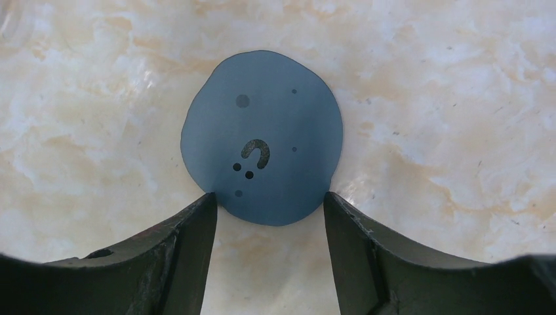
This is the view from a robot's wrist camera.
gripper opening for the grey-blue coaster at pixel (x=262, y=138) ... 8.2 centimeters.
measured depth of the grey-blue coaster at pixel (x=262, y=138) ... 14.7 centimeters.
